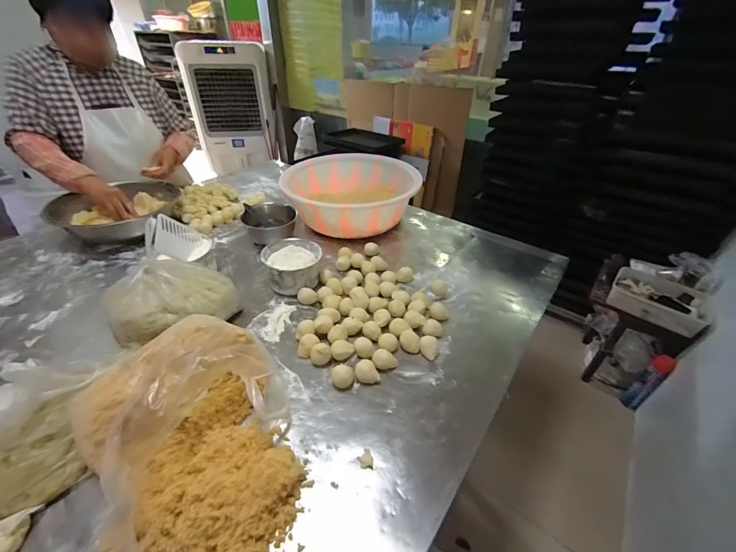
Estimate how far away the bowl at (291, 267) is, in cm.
85.7
